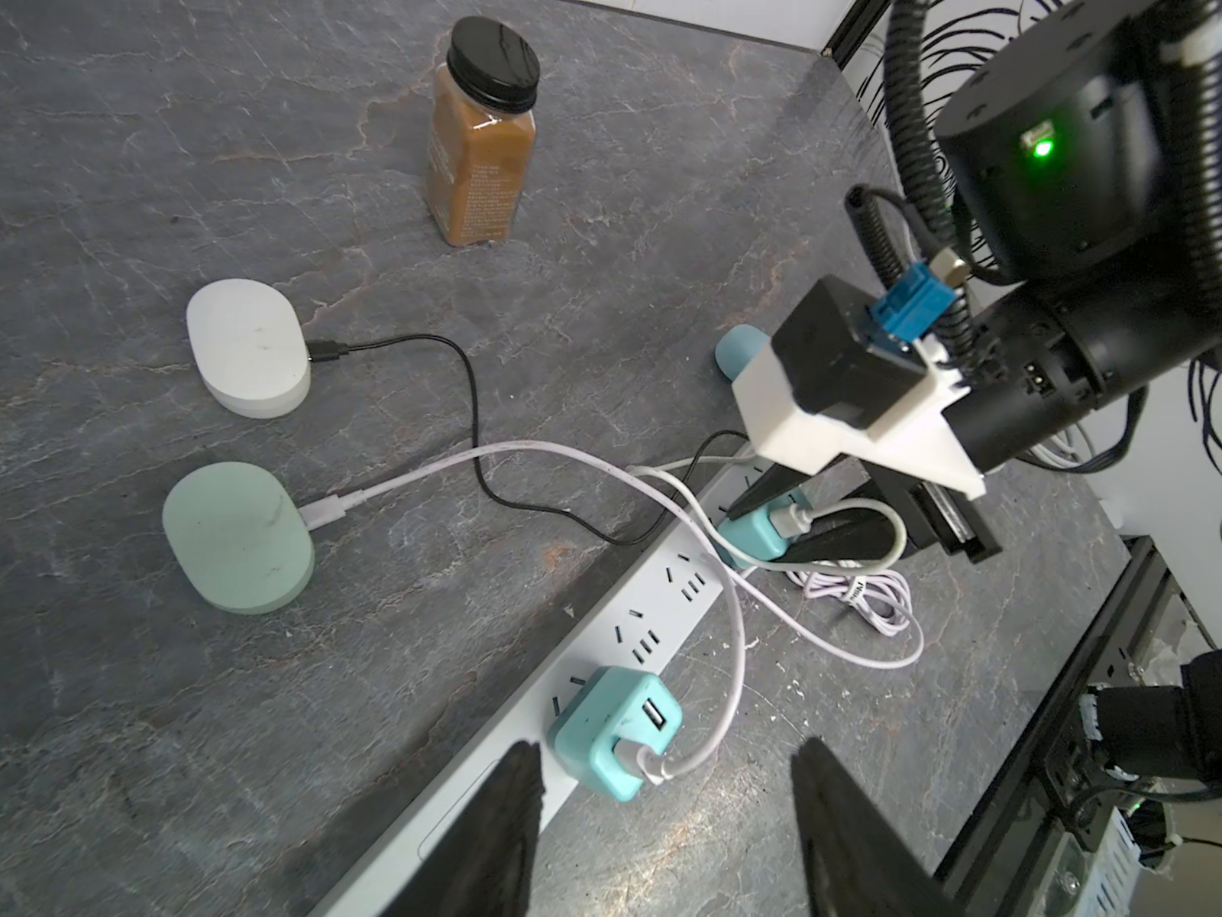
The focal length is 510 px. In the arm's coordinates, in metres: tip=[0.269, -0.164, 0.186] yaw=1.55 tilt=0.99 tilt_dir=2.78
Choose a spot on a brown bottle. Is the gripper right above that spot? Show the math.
Brown bottle: at (483, 128)
Going straight down, the gripper lands at: (488, 734)
Error right in the picture ≈ -0.054 m
Error up in the picture ≈ 0.259 m
Picture right, in the arm's axes = (cos(yaw), sin(yaw)) = (cos(1.55), sin(1.55)) = (0.021, 1.000)
Picture up, in the arm's axes = (-sin(yaw), cos(yaw)) = (-1.000, 0.021)
Move = error right * picture right + error up * picture up = -0.054 * (0.021, 1.000) + 0.259 * (-1.000, 0.021) = (-0.260, -0.049) m
Target = tip + move = (0.269, -0.164) + (-0.260, -0.049) = (0.009, -0.213) m
Distance to move = sqrt((-0.260)^2 + (-0.049)^2) = 0.265 m
Lined up (within 0.02 m)? 0.265 >= 0.02, so no
